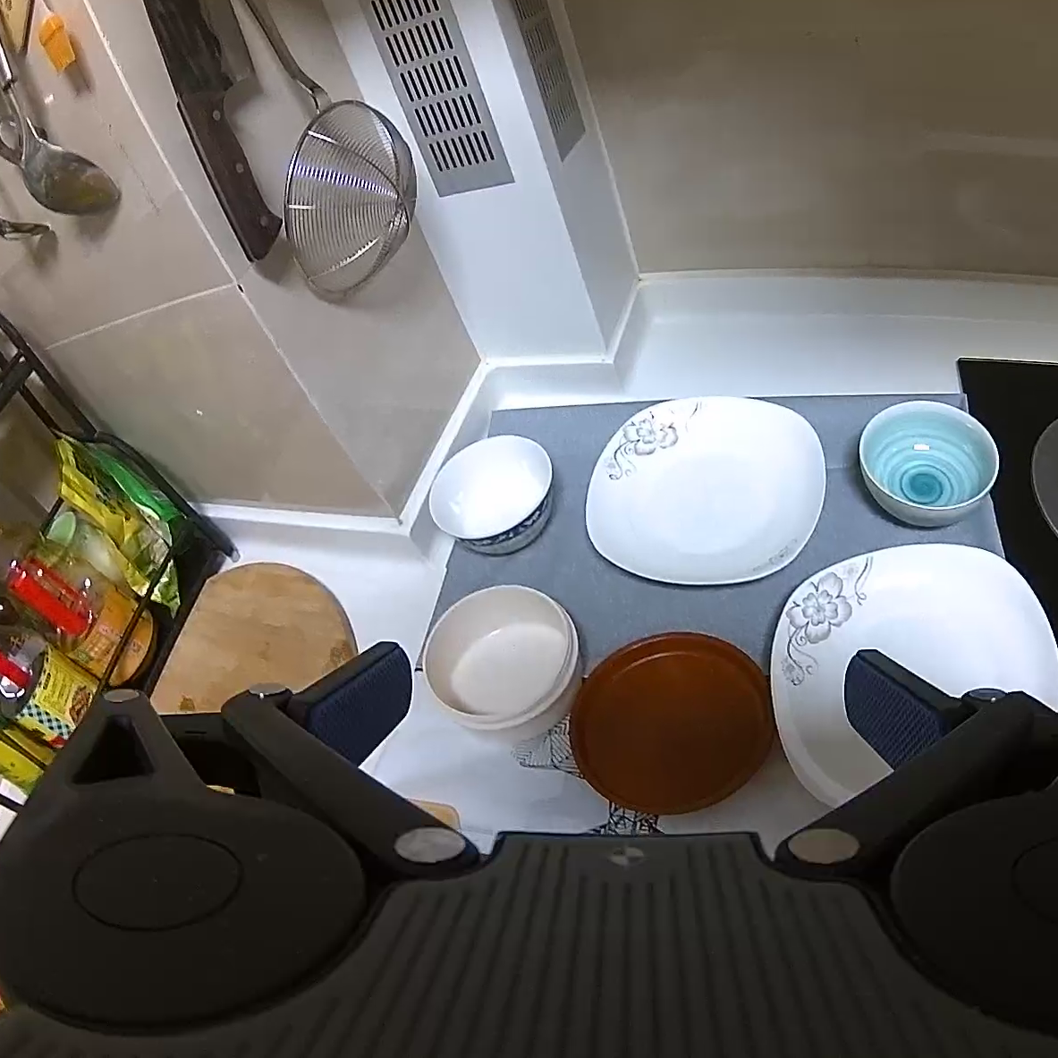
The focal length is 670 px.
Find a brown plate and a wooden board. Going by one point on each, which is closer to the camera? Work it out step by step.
Brown plate: at (672, 724), depth ~ 47.5 cm
Wooden board: at (260, 623), depth ~ 61.6 cm
Depths: 47.5 < 61.6
Closer to the camera: brown plate
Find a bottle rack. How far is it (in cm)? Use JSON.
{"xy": [200, 546], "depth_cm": 67.5}
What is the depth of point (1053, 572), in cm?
47.2
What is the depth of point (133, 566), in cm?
57.6
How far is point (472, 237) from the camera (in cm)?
60.0
